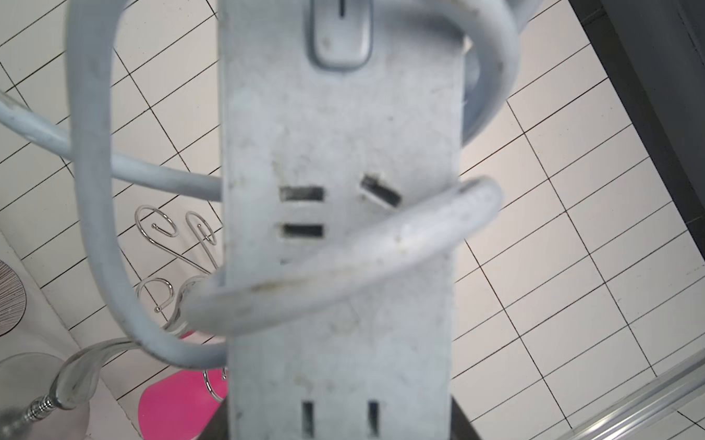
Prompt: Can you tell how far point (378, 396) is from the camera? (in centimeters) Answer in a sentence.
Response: Point (378, 396) is at a depth of 7.5 centimeters.

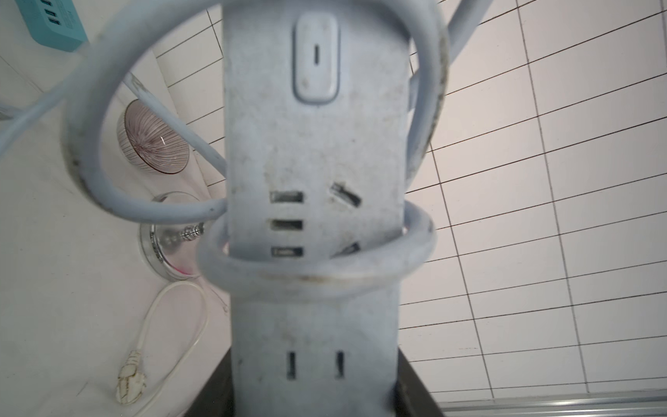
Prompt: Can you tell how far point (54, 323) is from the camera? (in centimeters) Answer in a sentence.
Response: Point (54, 323) is at a depth of 25.8 centimeters.

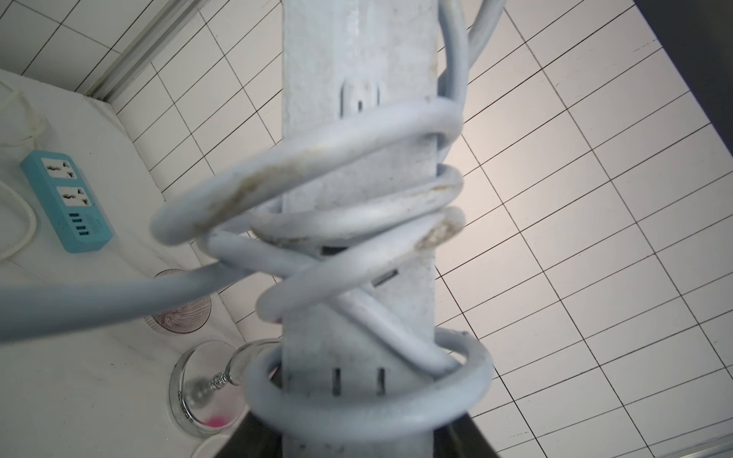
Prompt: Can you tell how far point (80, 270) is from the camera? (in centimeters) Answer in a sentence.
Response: Point (80, 270) is at a depth of 39.3 centimeters.

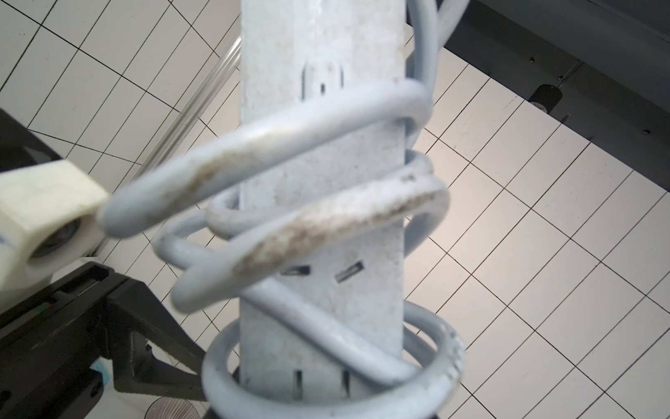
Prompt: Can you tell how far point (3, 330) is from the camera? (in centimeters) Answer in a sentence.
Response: Point (3, 330) is at a depth of 10.8 centimeters.

